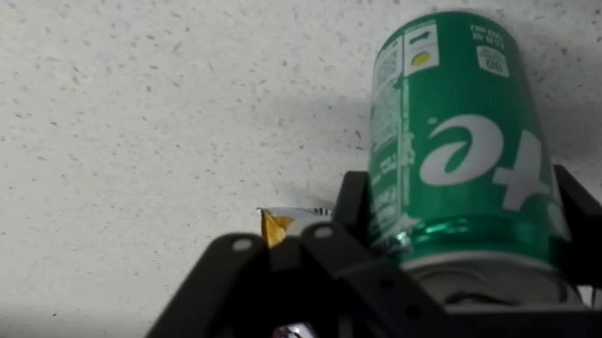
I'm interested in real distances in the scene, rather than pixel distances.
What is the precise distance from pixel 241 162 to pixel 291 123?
41 mm

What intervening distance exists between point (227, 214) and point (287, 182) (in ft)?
0.17

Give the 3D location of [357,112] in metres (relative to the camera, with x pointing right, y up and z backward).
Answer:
(0.026, 0.026, -0.223)

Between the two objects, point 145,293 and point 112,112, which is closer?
point 112,112

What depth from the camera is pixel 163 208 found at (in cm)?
30.5

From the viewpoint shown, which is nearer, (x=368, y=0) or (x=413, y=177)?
(x=413, y=177)

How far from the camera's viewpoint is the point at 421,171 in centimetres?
13.5

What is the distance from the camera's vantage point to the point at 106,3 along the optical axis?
0.685 ft

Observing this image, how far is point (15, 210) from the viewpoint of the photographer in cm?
33.6

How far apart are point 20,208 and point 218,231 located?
0.12 metres

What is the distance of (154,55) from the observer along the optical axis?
0.733ft

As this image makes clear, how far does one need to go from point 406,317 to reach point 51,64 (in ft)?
0.71

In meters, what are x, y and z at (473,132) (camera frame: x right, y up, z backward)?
(0.049, 0.010, -0.136)

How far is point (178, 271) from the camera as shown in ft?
1.16

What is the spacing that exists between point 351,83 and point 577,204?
10.8cm

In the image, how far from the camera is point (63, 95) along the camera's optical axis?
253mm

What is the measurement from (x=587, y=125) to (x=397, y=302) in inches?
6.34

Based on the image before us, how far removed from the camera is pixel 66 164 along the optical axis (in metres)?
0.29

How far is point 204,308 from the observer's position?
101 mm

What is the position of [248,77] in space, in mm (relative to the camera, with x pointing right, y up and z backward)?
(-23, 40, -221)

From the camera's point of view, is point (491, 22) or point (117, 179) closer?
point (491, 22)

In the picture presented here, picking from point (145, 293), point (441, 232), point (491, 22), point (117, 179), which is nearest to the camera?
point (441, 232)

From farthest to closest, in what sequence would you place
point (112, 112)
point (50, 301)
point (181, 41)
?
point (50, 301), point (112, 112), point (181, 41)
